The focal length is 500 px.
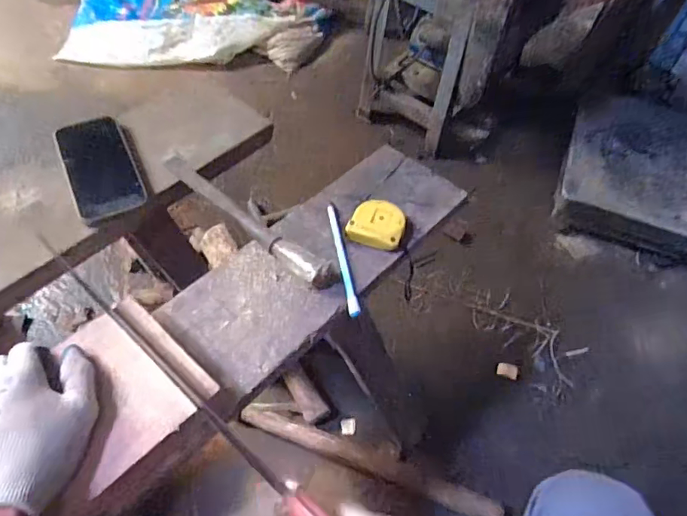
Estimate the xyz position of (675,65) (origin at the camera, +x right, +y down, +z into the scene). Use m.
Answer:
(0.811, -0.470, 1.213)

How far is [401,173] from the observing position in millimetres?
626

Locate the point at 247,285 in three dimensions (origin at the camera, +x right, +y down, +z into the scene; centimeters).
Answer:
(-10.0, 2.8, 51.6)

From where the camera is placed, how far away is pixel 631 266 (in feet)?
3.613

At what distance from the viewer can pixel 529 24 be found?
1.459 meters

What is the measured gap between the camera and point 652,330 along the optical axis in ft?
3.530

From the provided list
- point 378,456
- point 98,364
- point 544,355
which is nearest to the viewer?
point 98,364

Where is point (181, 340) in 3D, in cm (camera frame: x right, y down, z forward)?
(-15.4, 7.8, 47.2)

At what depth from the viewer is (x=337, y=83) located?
4.685 ft

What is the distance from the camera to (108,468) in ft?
1.224

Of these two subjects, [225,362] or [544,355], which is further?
[544,355]

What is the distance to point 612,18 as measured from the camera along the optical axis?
1.312 metres

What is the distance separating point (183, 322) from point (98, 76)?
49.30 inches

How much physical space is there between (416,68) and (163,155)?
2.994 ft

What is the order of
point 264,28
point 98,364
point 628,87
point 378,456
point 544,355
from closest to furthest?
point 98,364
point 378,456
point 544,355
point 628,87
point 264,28

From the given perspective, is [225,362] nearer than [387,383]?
Yes

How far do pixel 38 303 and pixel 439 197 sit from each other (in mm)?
872

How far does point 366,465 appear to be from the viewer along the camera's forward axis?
0.843 metres

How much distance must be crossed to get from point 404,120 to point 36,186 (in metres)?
0.930

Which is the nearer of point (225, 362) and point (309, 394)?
point (225, 362)

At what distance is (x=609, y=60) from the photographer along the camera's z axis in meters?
1.335

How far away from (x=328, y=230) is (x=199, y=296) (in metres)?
0.157

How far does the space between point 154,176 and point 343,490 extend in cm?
59.8
